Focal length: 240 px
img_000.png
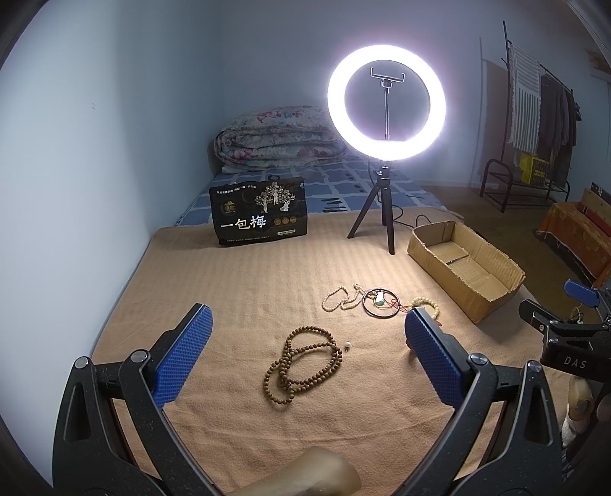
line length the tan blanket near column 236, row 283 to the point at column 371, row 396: 332 millimeters
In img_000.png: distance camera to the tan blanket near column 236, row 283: 464 millimeters
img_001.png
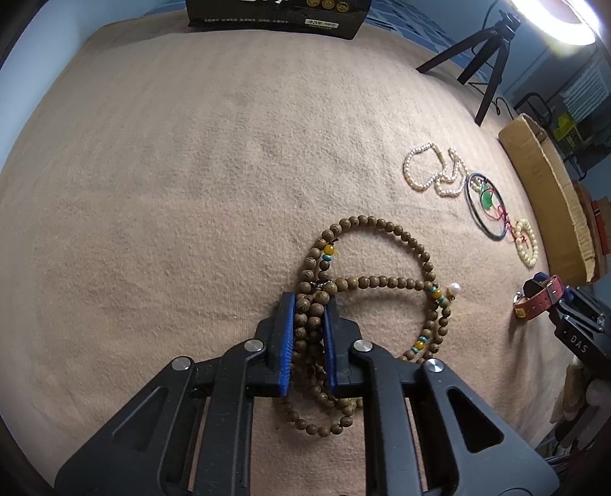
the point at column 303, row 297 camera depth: 117 millimeters
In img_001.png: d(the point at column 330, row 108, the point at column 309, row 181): 78 millimeters
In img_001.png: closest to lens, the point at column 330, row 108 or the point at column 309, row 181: The point at column 309, row 181
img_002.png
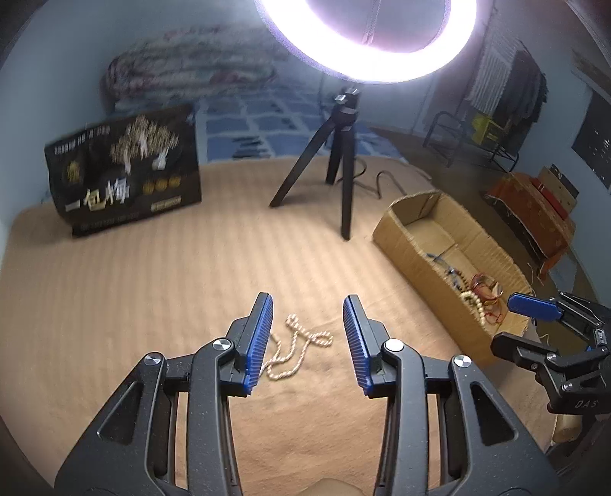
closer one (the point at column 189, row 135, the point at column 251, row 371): The point at column 251, row 371
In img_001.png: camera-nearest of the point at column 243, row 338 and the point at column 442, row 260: The point at column 243, row 338
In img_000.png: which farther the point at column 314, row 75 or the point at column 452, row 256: The point at column 314, row 75
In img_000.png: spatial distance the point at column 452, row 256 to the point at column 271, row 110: 1089 millimeters
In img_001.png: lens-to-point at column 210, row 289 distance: 112 millimeters
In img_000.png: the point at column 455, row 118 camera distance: 1518 millimeters
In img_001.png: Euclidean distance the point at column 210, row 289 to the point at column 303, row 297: 48 millimeters
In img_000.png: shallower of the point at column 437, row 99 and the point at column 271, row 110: The point at column 437, row 99
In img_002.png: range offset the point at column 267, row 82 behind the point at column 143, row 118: 603 millimeters
